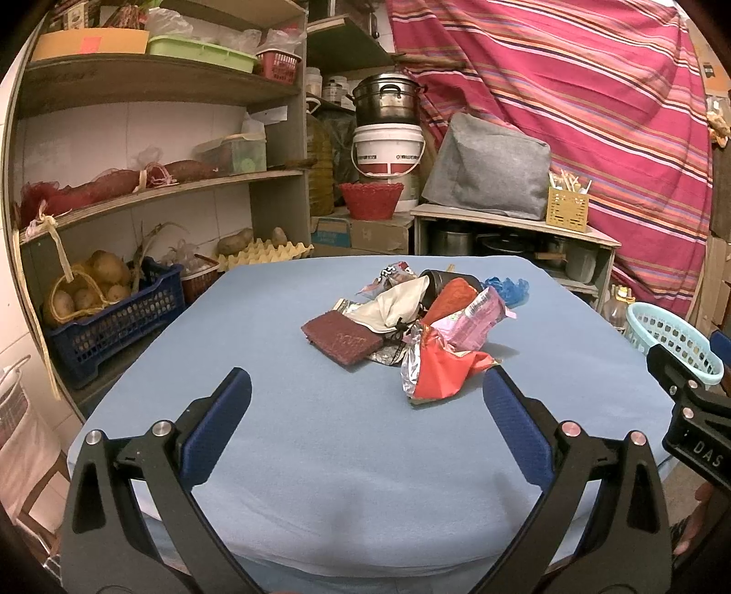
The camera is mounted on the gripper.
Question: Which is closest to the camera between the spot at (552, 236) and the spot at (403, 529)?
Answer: spot at (403, 529)

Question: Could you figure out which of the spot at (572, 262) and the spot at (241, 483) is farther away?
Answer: spot at (572, 262)

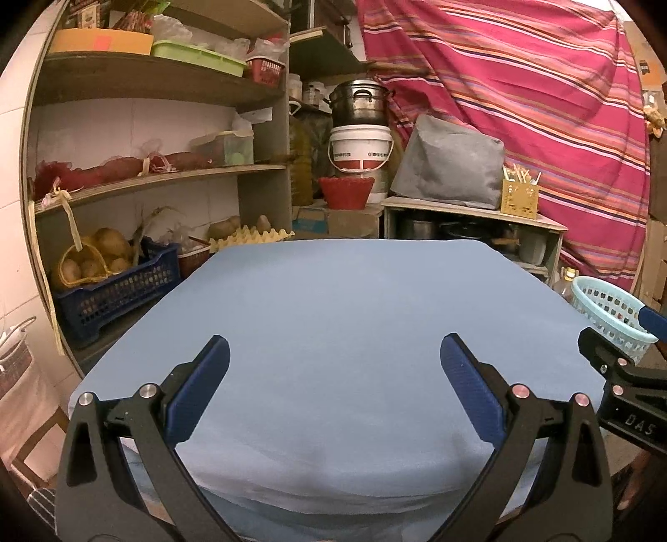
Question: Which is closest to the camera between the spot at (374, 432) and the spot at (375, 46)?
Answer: spot at (374, 432)

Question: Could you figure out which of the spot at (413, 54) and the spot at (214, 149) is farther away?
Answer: spot at (413, 54)

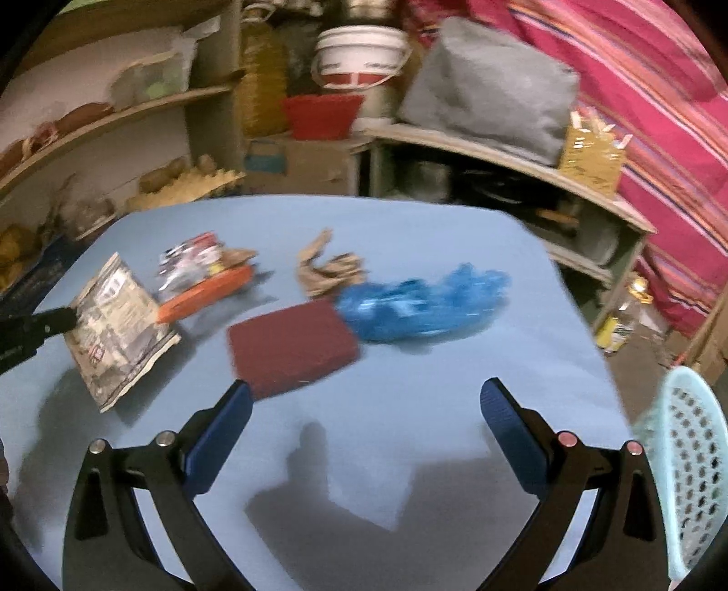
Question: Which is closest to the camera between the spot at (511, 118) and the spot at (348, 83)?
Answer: spot at (511, 118)

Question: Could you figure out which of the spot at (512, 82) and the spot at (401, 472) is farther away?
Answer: spot at (512, 82)

